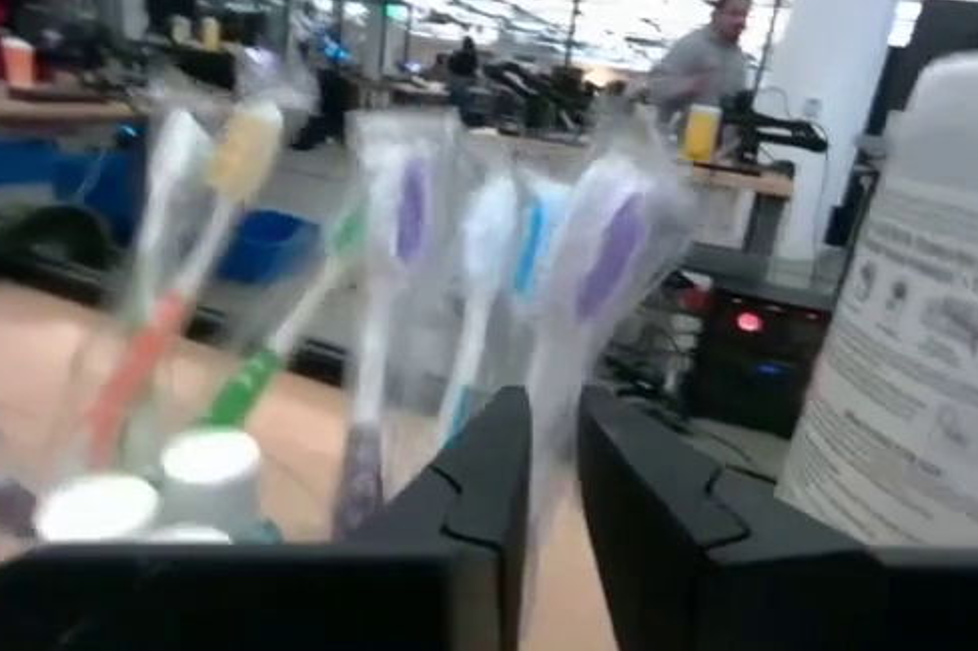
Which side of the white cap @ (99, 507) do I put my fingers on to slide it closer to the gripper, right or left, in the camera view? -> left
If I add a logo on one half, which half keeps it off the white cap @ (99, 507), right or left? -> right
